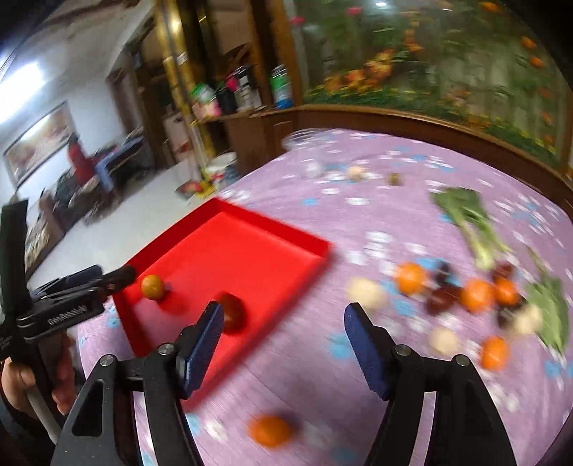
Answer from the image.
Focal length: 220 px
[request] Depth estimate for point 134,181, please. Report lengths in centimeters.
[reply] 323.2 centimeters
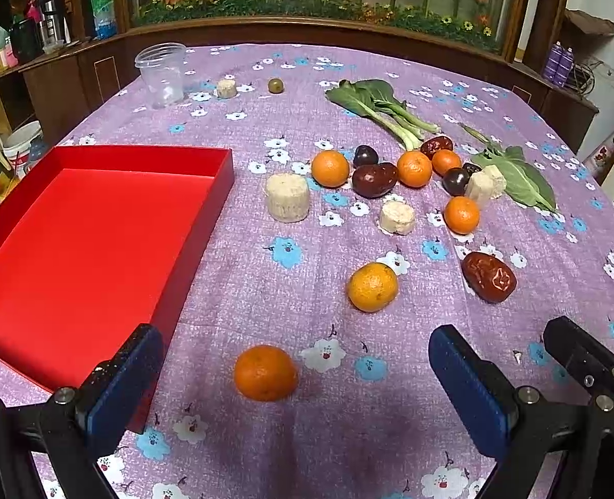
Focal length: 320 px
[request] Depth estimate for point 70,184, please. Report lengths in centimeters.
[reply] 27.3 centimeters
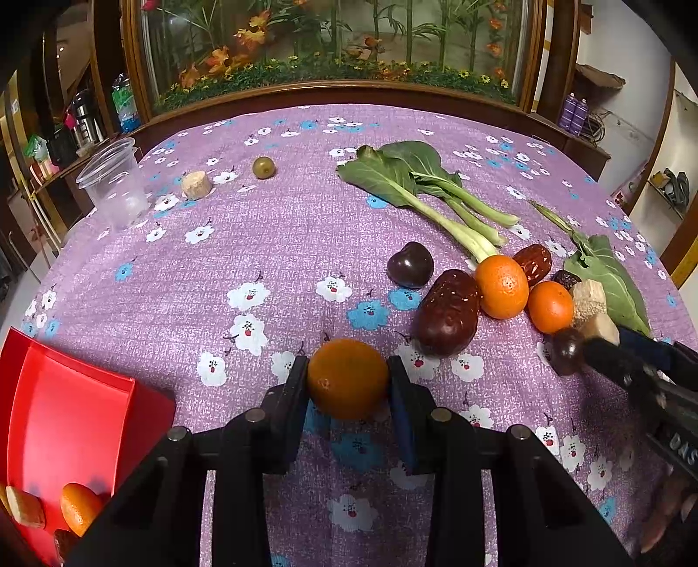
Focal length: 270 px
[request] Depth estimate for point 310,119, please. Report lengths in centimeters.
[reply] 37.8 centimeters
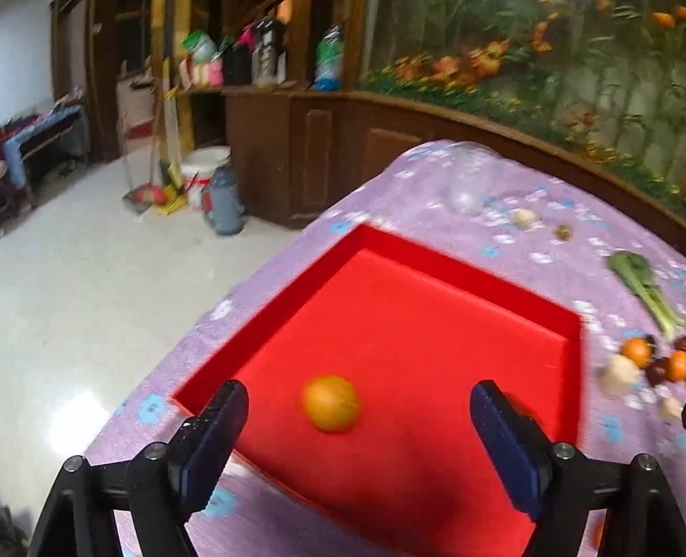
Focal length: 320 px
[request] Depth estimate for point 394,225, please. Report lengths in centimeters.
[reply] 37.1 centimeters
